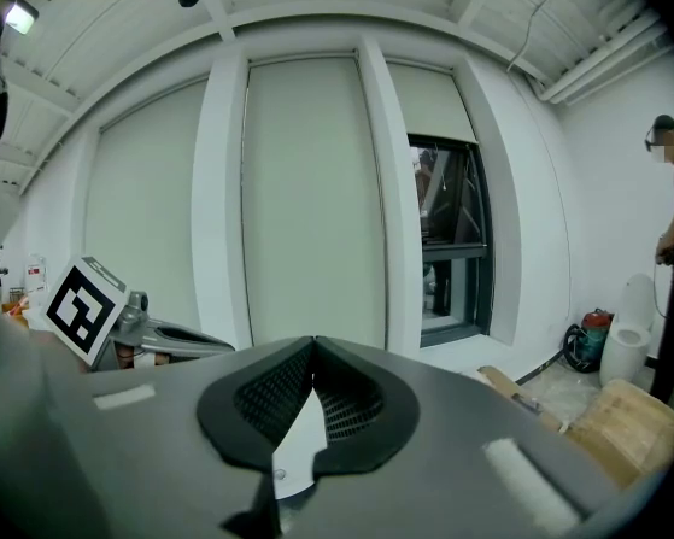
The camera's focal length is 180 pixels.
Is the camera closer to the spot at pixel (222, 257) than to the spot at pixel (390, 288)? yes
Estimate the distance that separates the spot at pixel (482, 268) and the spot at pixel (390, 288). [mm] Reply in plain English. About 871 millimeters apart.
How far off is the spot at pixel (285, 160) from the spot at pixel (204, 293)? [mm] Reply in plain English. Approximately 847 millimeters.
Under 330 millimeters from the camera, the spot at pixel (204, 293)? no
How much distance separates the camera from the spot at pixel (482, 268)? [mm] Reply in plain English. The depth is 1226 millimeters.
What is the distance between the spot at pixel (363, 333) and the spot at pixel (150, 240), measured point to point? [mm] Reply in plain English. I'd say 1501 millimeters.
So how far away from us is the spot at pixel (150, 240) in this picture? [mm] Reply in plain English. I'd say 838 millimeters.
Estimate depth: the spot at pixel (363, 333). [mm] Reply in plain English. The camera is 1025 millimeters from the spot at pixel (363, 333).
